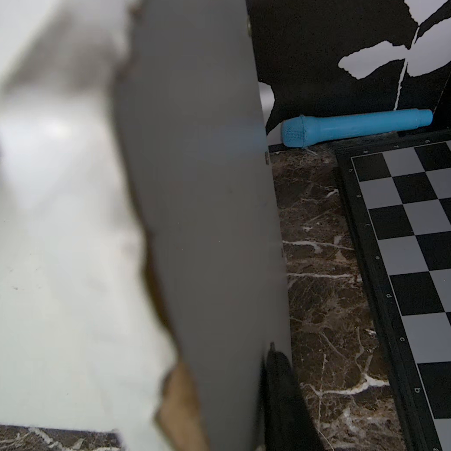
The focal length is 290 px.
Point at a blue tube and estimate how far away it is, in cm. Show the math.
Pixel: (303, 130)
Edges: (281, 132), (429, 123)
Span in pixels = sqrt((429 - 281)**2 + (132 - 123)**2) = 148 px
True span ~ 23.5 cm
Depth = focal length * true span / span in pixels = 290 * 23.5 / 148 = 46.0 cm
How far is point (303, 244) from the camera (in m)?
0.395
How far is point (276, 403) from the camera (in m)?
0.079
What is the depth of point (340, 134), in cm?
46.9
